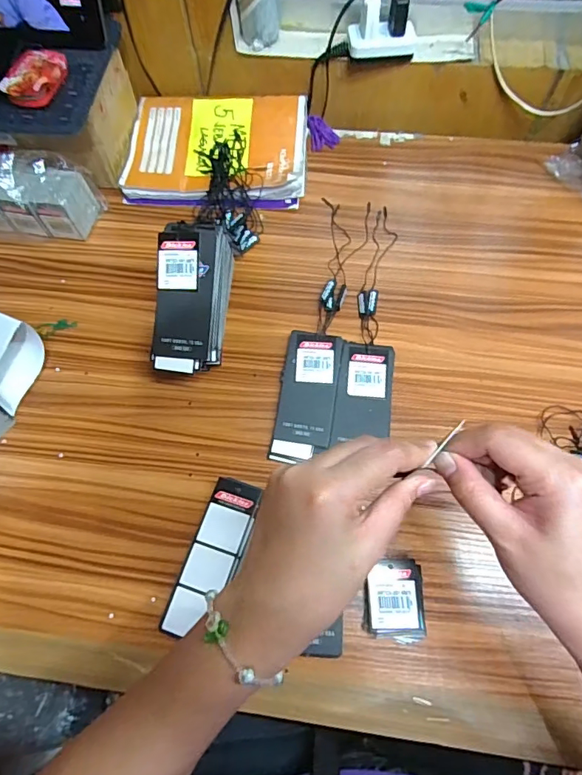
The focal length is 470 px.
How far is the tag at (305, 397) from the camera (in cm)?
42.7
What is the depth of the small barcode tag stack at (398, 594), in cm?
35.9
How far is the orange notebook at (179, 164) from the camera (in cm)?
54.4
